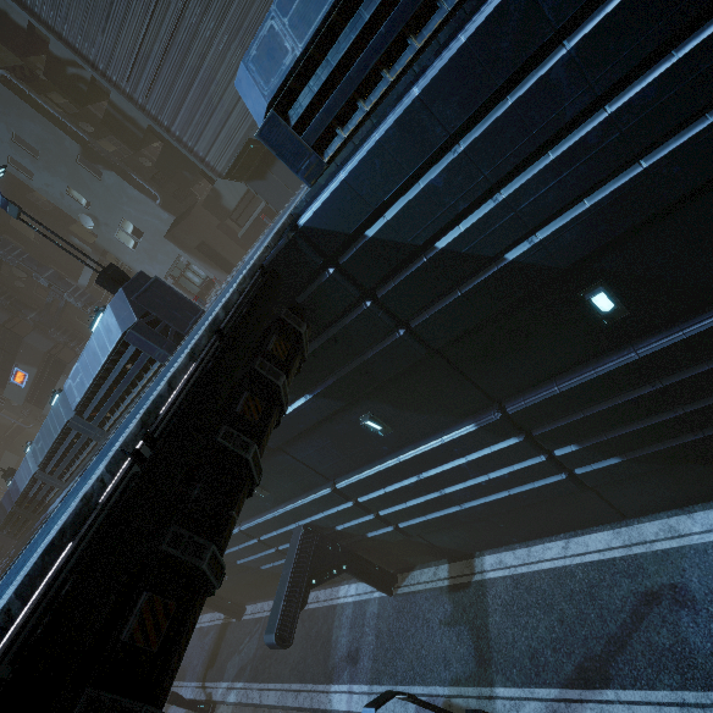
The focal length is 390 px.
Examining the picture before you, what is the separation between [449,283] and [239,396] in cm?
400

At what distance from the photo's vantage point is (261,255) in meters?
5.77

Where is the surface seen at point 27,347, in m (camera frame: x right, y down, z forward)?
(-22.15, -0.65, 25.84)

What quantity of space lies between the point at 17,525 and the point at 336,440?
22533mm

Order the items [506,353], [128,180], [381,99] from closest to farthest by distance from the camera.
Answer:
[381,99]
[506,353]
[128,180]

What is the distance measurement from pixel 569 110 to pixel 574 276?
2.64 metres

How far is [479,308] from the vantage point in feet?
23.3

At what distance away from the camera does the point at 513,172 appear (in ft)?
18.7

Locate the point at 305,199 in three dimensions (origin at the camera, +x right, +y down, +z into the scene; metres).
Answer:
(-0.88, -2.73, 6.68)

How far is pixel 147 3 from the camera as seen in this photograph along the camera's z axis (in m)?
13.6

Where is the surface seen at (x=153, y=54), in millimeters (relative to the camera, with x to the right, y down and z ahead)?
(-7883, -11719, 14676)

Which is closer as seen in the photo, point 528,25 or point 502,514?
point 528,25

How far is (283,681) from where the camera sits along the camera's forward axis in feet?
57.1

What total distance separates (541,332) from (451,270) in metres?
2.30

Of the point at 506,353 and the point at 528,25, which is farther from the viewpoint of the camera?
the point at 506,353

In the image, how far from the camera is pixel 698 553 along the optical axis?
9698mm

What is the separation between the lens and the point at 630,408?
813 cm

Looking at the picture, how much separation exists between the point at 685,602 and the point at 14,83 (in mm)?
31585

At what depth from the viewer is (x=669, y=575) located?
32.4 feet

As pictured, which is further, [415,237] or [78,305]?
[78,305]

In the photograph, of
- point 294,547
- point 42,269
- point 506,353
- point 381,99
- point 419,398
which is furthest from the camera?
point 42,269

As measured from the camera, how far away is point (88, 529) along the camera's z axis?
359 cm

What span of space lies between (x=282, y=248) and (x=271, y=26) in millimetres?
3191
